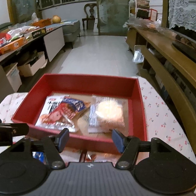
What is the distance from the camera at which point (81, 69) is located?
1067 mm

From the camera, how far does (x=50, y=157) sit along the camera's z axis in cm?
5.7

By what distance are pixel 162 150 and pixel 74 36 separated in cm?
174.9

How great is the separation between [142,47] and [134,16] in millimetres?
1066

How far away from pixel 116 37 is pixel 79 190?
2.458 m

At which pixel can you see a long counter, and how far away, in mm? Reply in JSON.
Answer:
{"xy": [36, 38], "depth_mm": 689}

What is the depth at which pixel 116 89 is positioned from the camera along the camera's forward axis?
326mm

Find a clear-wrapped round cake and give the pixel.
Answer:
(108, 112)

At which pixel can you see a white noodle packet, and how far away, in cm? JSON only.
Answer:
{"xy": [50, 105], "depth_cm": 29.2}

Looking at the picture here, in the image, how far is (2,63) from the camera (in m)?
0.402

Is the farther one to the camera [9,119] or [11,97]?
[11,97]

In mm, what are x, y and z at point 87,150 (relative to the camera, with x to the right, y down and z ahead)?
(-22, 110, 220)

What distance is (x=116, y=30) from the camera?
87.76 inches

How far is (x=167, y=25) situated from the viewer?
0.571 meters

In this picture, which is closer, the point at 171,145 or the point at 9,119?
the point at 171,145

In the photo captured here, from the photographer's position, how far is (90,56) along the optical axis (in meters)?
1.301

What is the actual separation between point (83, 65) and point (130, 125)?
97.4cm

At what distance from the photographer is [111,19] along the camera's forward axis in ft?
6.850

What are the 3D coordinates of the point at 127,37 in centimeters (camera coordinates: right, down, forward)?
(40.7, -81.0, 131.9)

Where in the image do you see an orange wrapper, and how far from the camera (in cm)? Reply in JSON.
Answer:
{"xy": [92, 156], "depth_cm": 21.1}

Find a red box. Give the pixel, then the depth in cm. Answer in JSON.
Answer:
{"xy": [86, 81], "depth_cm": 32.3}

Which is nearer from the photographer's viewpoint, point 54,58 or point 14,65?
point 14,65
